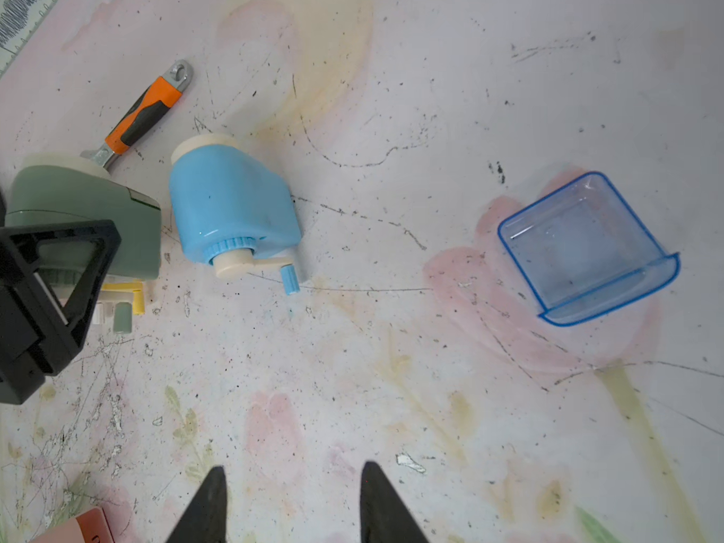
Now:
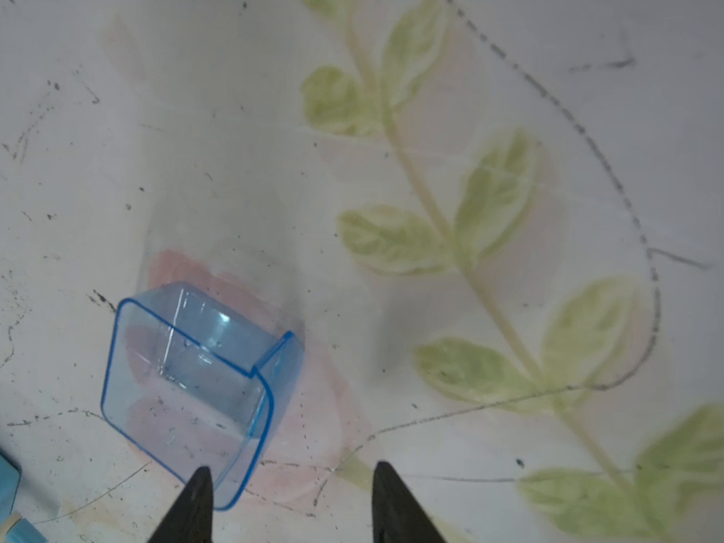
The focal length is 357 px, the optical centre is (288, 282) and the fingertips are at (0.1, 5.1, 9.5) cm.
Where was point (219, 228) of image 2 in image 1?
[644, 179]
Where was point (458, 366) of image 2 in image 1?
out of view
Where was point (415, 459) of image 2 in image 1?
[673, 393]
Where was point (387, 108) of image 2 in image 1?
out of view
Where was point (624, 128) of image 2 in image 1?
out of view
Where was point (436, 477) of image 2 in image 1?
[681, 413]
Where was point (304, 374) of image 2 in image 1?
[629, 297]
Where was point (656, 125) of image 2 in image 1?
out of view
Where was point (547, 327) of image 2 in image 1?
out of view
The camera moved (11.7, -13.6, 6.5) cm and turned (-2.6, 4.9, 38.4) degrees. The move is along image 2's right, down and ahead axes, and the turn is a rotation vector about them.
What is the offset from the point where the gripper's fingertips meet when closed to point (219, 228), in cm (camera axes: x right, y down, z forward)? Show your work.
Same point in image 1: (644, 179)
Lens distortion: small
Without the rotation = (644, 179) rotated by (2.6, -4.9, -38.4) degrees = (462, -13)
Parallax in x = 462 - 219 = 243 px
Pixels from centre = 462 - 288 = 174 px
Depth = (focal length * move right - pixels from centre * move ahead) / parallax = (357 * 11.7 - 174 * 6.5) / 243 = (4176.9 - 1131) / 243 = 3045.9 / 243 = 12.5 cm
Right of the camera = (x - centre x) * depth / focal length = (219 - 288) * 12.5 / 357 = -2.4 cm
Down from the camera = (y - centre y) * depth / focal length = (228 - 282) * 12.5 / 357 = -1.9 cm
From the fingertips = (right, down, depth) - fingertips = (-2.4, -1.9, 12.5) - (0.1, 5.1, 9.5) = (-2.5, -7.0, 3.0) cm
Would closing now pinch that exact spot? no
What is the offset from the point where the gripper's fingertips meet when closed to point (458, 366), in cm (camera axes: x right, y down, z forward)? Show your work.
Same point in image 1: out of view, so can't triangulate
Depth by eye: about 10.8 cm
Right of the camera: about 5.2 cm
Down from the camera: about 2.4 cm
From the fingertips = (right, down, depth) - fingertips = (5.2, 2.4, 10.8) - (0.1, 5.1, 9.5) = (5.1, -2.7, 1.3) cm
Would closing now pinch that exact spot? no
